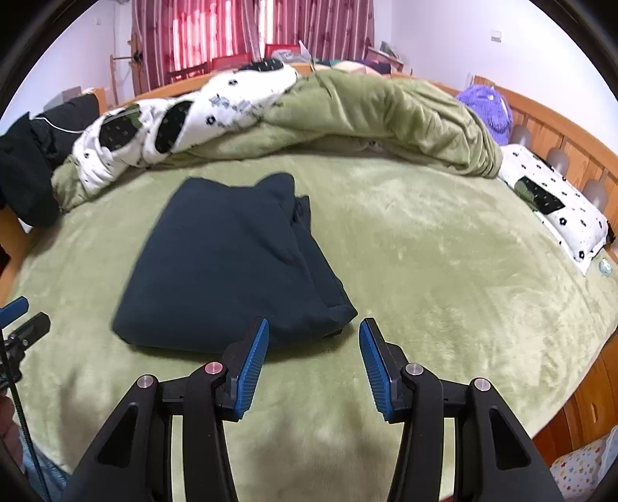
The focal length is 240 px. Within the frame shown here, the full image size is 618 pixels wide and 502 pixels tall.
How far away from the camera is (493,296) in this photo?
0.924 feet

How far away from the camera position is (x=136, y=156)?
514mm

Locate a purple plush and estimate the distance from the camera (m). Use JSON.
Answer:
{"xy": [489, 108], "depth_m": 0.713}

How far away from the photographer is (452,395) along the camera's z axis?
0.212 ft

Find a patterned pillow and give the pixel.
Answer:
[556,205]

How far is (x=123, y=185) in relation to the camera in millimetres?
533

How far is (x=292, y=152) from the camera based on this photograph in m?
0.603

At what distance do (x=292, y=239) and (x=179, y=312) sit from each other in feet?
0.482

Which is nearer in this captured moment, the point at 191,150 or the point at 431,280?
the point at 431,280

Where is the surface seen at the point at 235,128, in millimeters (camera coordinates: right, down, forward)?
(-207, -354, 531)

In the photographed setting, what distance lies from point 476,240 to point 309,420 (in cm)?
40.3

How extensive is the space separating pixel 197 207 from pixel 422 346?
1.123 ft

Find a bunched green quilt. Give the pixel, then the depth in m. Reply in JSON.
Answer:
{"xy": [386, 112], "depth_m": 0.490}

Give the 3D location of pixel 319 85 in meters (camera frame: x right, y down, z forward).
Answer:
(0.015, -0.493, 0.526)

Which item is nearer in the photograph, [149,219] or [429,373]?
[429,373]

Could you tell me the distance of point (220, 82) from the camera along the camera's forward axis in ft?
1.524

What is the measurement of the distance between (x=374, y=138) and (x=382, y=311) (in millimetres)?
547

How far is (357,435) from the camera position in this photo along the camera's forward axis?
179 millimetres

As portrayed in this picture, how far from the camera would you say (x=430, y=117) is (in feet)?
1.601

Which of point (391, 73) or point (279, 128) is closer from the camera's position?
point (279, 128)
